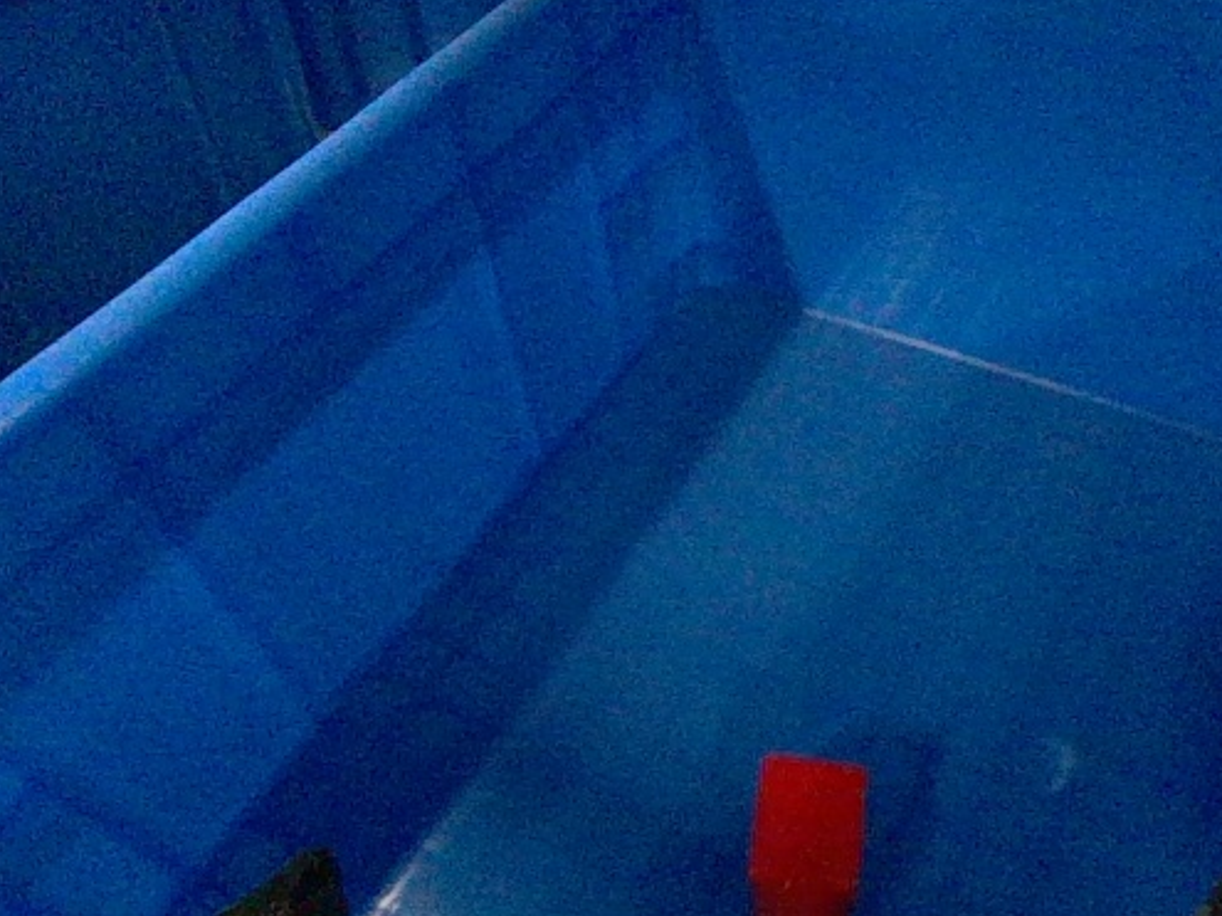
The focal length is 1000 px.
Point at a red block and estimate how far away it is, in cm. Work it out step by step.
Position in the image: (806, 855)
Edges: (750, 860), (863, 871)
Size in pixels = sqrt((863 - 750)**2 + (871 - 860)**2) = 114 px
Actual size ~ 2.8 cm
Distance from the camera = focal length * actual size / size in pixels = 1000 * 2.8 / 114 = 24.6 cm
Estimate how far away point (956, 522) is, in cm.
38.9
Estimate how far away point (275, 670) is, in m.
0.315
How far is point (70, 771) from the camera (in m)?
0.251
